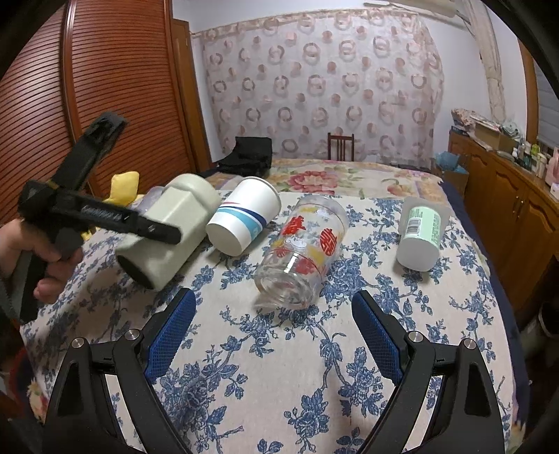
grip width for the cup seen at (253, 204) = 5.6 cm
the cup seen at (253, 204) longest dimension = 10.2 cm
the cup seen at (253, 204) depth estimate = 24.7 cm
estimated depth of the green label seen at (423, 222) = 18.3 cm
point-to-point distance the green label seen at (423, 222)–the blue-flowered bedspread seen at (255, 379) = 21.3 cm
